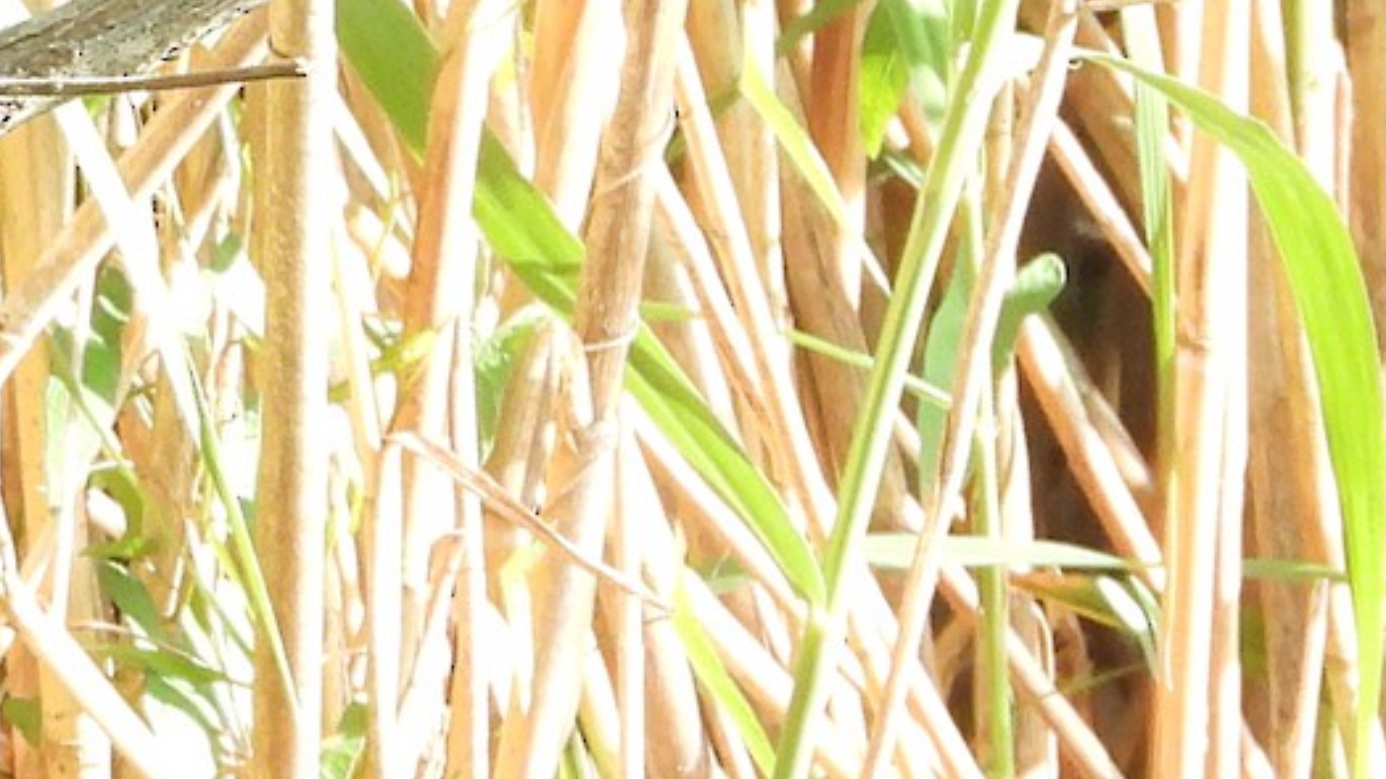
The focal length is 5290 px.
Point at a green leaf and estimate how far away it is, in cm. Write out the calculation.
Position in the image: (1318, 331)
Edge pixels: (1205, 91), (1368, 738)
Apparent size = √((1368 − 1205)² + (738 − 91)²) = 667 px
Actual size ≈ 14.3 cm
Distance from the camera = focal length × actual size ÷ apparent size = 5290 × 14.3 ÷ 667 = 113.4 cm
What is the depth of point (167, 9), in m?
0.935
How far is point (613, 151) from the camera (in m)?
1.158
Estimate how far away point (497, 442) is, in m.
1.215
